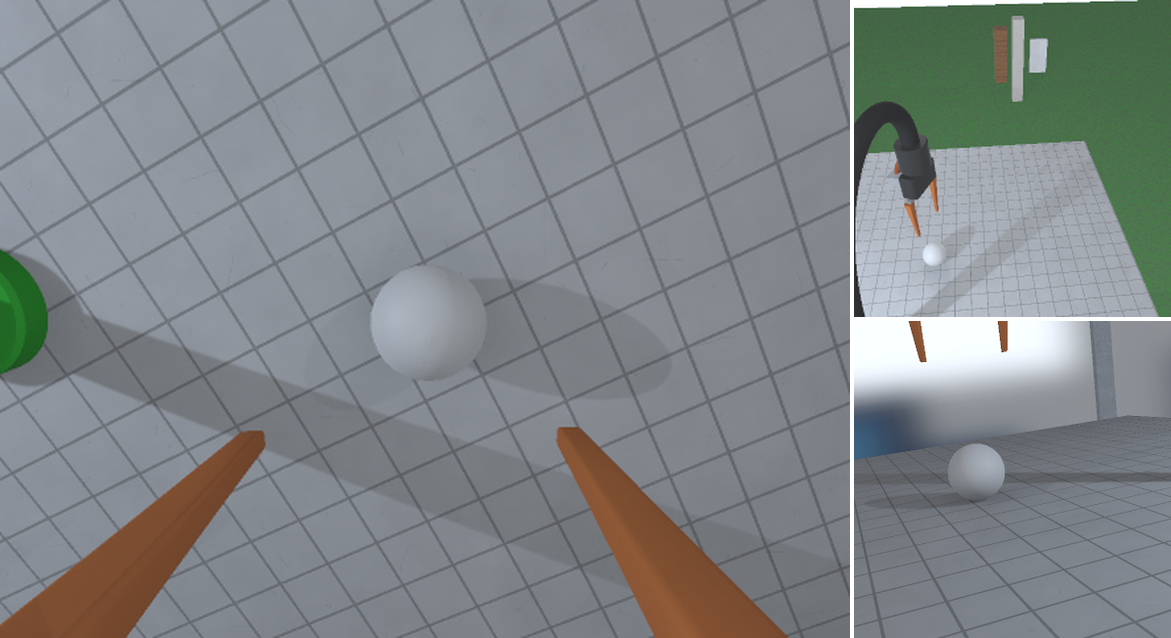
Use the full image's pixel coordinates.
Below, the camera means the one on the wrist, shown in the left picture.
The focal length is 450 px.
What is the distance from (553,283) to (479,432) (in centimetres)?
11.4

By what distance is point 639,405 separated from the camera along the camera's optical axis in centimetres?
30.2

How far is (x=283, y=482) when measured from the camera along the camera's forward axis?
1.067 ft

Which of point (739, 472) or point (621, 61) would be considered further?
point (739, 472)

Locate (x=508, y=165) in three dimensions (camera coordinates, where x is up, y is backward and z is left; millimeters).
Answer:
(92, -268, -51)

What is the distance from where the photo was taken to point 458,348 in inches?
9.12

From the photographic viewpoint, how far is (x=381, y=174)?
0.27 meters

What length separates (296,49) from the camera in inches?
10.12

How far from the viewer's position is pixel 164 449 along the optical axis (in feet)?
1.05

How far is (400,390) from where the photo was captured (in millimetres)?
305

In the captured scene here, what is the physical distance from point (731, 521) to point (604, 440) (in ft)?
0.38

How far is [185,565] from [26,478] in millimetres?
133

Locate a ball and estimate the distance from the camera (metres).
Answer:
(428, 323), 0.225 metres

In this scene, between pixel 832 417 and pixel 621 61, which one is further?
pixel 832 417

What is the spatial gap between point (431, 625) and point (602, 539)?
0.15 metres

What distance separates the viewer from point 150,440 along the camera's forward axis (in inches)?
12.60

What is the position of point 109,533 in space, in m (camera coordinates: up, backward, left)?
(-0.162, -0.340, 0.240)

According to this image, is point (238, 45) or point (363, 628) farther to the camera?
point (363, 628)
